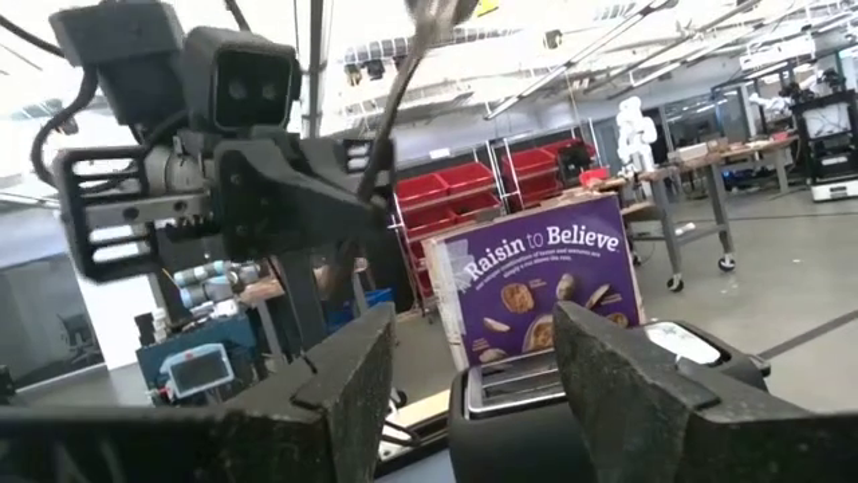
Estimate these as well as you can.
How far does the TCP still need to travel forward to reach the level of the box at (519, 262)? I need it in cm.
31.7 cm

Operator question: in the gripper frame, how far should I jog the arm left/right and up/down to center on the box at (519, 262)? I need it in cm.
8.0 cm to the right, then 12.0 cm down

